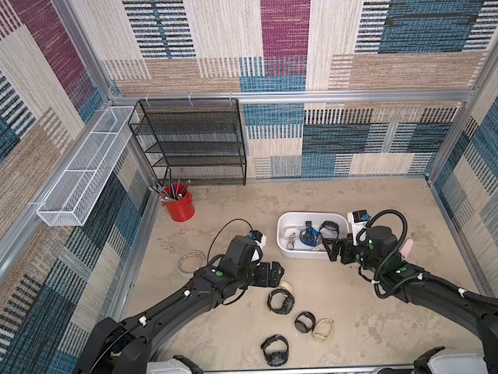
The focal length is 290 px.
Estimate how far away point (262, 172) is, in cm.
124.2
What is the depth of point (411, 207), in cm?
114.4
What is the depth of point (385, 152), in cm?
118.0
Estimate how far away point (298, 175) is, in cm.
125.7
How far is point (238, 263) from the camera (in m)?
0.666
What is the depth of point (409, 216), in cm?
111.8
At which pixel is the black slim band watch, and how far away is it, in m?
(305, 322), 0.864 m
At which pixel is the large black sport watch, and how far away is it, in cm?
(288, 305), 85.6 cm
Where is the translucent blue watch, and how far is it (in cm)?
(311, 237), 103.7 cm
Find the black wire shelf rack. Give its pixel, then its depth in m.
(212, 148), 1.151 m
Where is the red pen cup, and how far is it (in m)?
(180, 205), 1.061 m
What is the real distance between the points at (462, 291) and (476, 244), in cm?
60.3
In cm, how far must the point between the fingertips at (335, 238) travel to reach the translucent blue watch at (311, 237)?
16.7
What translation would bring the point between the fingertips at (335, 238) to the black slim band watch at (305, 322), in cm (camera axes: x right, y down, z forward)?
-9.4, 24.8, -1.7
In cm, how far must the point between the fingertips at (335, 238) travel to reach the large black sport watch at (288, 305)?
24.4
